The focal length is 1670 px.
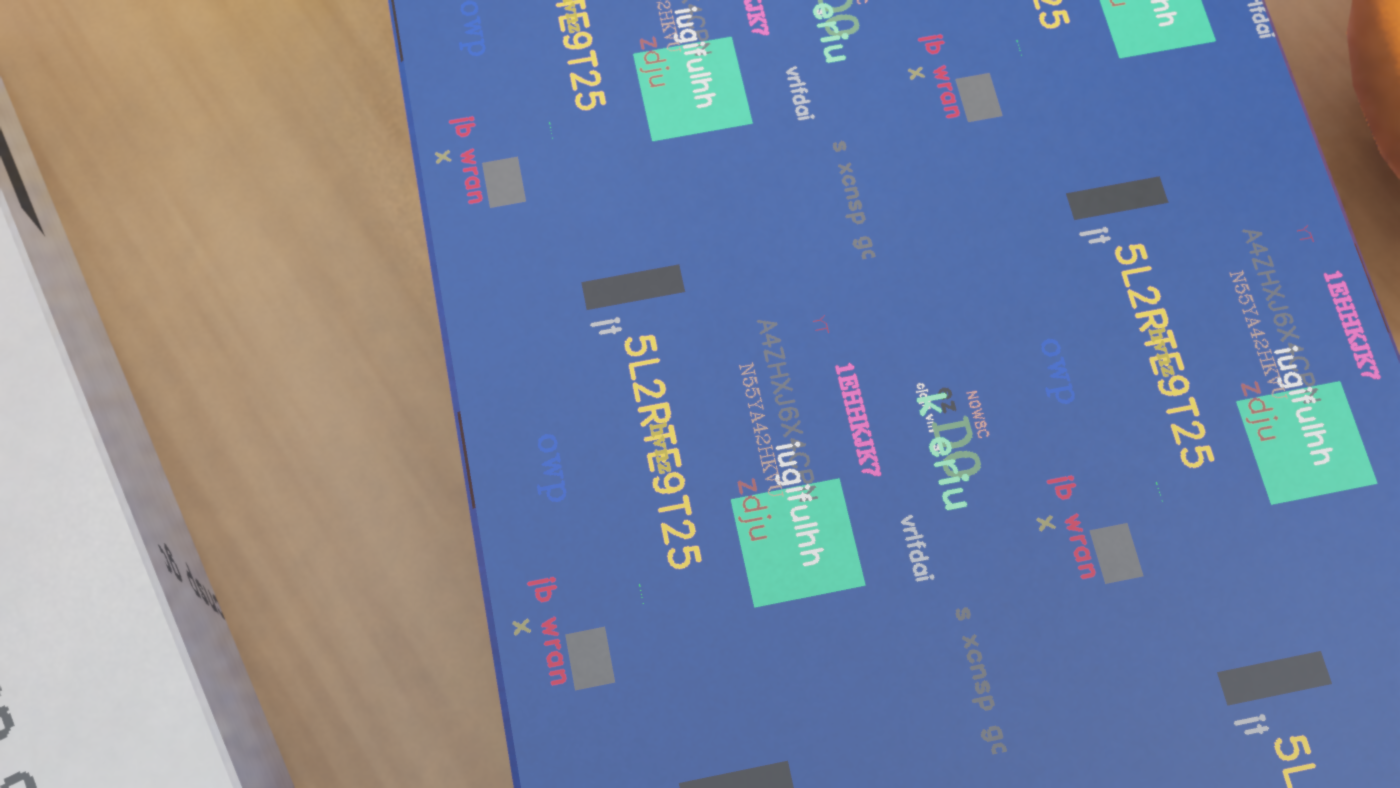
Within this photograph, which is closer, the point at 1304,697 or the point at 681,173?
the point at 1304,697

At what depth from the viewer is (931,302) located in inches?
7.38

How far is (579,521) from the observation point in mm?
178

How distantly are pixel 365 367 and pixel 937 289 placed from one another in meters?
0.103

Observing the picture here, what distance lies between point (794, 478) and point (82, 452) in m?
0.093

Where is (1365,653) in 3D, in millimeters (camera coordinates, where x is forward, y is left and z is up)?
(173, -69, -27)

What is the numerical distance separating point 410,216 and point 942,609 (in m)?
0.125

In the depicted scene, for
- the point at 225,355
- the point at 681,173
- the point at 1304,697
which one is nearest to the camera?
the point at 1304,697

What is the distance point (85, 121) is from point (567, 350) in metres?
0.127

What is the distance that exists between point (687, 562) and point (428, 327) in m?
0.095

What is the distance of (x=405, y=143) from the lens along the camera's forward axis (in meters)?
0.269

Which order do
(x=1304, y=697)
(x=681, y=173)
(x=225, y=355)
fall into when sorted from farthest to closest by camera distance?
(x=225, y=355)
(x=681, y=173)
(x=1304, y=697)

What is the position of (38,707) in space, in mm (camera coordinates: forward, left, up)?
(198, 79, -37)

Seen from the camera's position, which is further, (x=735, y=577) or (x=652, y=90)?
(x=652, y=90)

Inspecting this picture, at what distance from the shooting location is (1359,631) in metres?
0.174

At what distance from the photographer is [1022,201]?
192 millimetres

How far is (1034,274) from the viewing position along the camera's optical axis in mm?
189

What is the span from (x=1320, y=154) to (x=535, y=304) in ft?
0.304

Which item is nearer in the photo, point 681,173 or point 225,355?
point 681,173

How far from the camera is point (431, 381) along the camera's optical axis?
0.254m

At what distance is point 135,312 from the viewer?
0.258 metres

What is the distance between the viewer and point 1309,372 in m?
0.184

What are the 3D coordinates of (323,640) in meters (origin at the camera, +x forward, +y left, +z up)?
(0.240, 0.054, -0.035)
